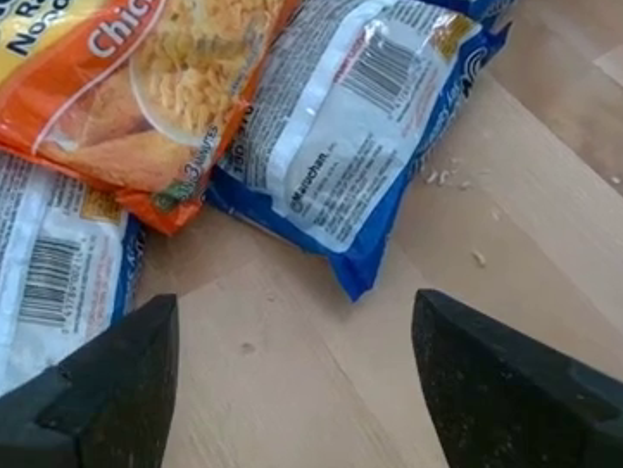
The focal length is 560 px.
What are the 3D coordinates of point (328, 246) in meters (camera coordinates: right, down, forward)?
(0.006, 0.004, 0.208)

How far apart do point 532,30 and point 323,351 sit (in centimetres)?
20.0

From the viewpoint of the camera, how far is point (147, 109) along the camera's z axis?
191mm

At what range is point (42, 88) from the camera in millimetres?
178

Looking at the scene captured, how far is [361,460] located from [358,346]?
3.8 centimetres

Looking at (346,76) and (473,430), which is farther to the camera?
(346,76)

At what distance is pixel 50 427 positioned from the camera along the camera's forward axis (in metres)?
0.055

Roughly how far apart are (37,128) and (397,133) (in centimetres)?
13.0

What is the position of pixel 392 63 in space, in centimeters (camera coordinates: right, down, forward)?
(3.1, -6.7, 22.2)

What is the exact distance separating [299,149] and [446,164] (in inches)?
2.86

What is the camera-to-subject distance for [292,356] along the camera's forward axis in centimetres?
19.9

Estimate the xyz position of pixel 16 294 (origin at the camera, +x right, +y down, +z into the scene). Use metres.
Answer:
(-0.094, 0.019, 0.168)

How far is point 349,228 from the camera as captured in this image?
0.689 ft

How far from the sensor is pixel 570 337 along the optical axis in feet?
0.692

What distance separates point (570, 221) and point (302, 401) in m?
0.131

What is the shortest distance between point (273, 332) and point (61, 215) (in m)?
0.086

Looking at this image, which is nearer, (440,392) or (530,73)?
(440,392)

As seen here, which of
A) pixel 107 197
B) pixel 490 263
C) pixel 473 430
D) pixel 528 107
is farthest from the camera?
pixel 528 107

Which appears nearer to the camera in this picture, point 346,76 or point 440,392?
point 440,392

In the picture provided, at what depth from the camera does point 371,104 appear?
215 millimetres

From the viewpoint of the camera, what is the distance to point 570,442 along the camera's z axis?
0.067 meters

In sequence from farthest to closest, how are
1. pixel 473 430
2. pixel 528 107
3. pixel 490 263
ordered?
1. pixel 528 107
2. pixel 490 263
3. pixel 473 430

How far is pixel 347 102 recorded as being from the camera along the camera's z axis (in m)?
0.213
